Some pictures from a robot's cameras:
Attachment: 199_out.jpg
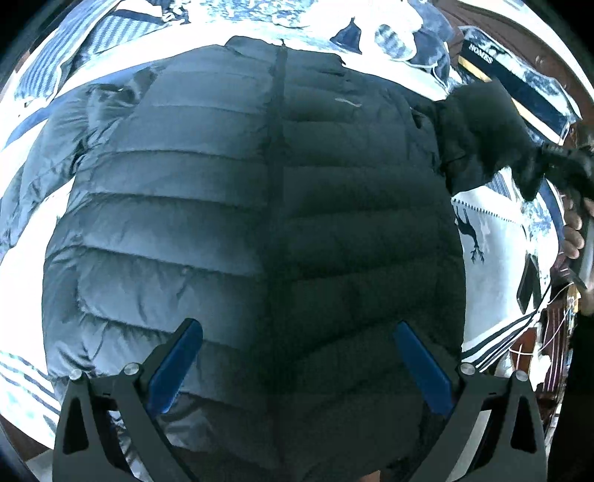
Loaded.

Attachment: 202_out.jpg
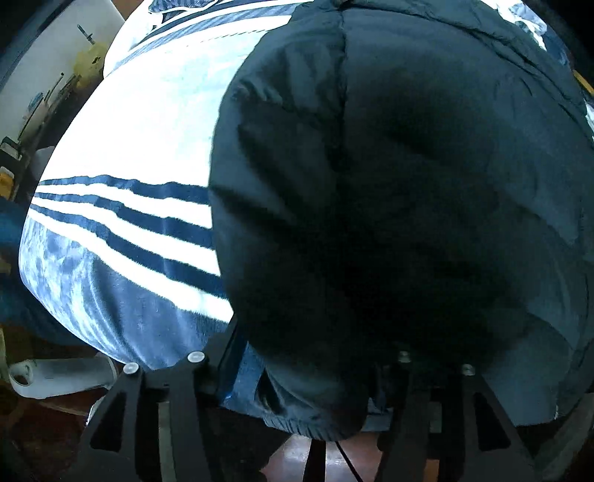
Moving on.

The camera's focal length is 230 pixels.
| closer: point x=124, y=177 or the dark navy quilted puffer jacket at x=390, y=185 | the dark navy quilted puffer jacket at x=390, y=185 |
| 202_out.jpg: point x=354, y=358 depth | 9 centimeters |
